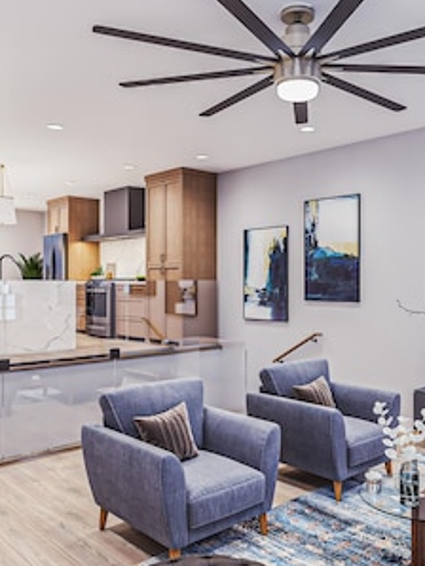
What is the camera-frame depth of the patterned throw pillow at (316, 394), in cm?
443.0
